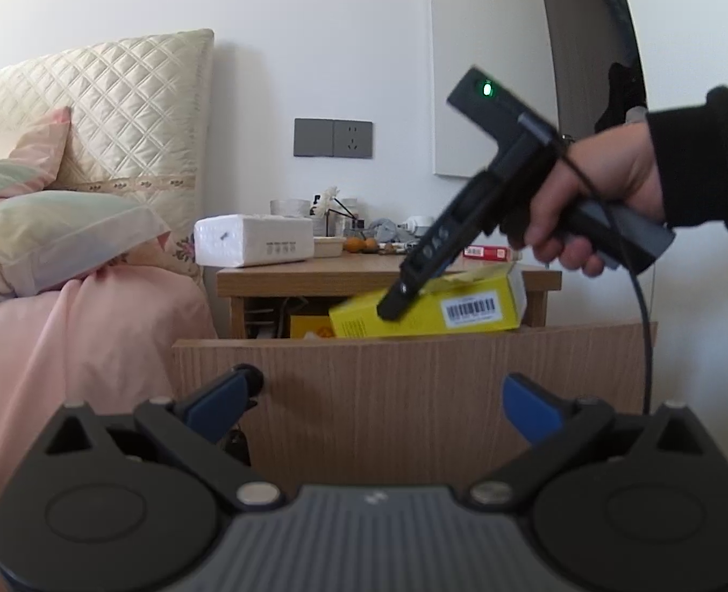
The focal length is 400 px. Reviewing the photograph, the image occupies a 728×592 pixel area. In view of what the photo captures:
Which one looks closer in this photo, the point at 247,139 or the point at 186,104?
the point at 186,104

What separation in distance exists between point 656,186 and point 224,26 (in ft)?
2.974

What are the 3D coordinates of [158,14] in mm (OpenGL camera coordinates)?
(-495, 653, -668)

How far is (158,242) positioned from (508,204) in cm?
51.0

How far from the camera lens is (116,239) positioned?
1.377 ft

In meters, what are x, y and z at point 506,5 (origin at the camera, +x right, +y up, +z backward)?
(0.371, 0.765, -0.792)

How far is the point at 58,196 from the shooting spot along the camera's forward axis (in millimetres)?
368

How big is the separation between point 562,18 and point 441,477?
1.185 metres

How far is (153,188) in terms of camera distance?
624 mm

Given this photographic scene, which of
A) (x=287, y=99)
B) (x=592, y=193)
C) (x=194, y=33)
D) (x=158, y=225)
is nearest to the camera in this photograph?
(x=592, y=193)

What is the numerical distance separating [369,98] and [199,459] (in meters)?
0.879

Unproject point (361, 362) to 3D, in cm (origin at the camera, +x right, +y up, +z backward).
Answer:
(-0.2, -4.2, -24.9)

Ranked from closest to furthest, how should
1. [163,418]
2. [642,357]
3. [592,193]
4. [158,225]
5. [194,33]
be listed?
1. [163,418]
2. [592,193]
3. [642,357]
4. [158,225]
5. [194,33]

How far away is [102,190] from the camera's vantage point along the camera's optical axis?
59.5cm

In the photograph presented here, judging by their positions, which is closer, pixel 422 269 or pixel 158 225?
pixel 422 269

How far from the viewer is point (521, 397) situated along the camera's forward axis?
0.119 metres

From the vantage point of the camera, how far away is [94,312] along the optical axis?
12.15 inches

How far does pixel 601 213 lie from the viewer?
22.2cm

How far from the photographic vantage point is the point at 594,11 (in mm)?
827

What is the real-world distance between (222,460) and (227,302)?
2.552 feet

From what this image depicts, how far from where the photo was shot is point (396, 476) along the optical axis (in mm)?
265

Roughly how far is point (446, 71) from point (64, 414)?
95.3 cm

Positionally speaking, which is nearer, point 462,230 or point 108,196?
point 462,230
